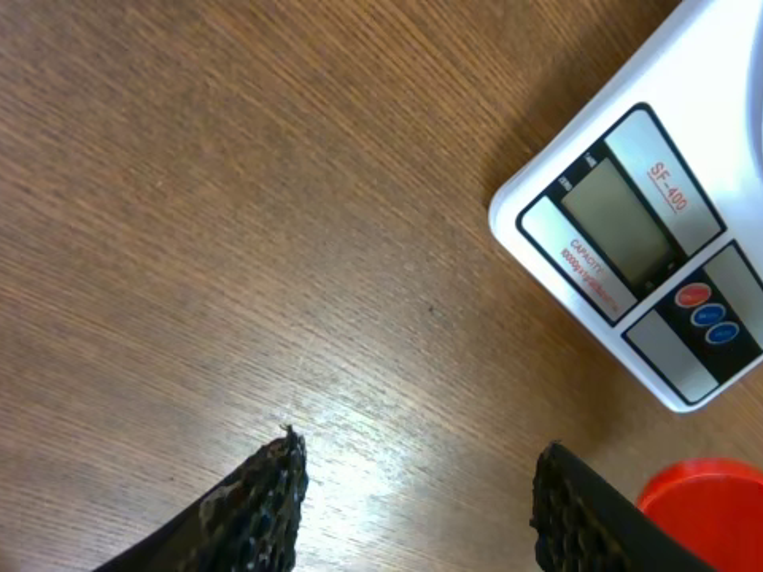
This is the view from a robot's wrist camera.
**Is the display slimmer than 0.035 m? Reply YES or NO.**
YES

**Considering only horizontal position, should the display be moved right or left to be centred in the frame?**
left

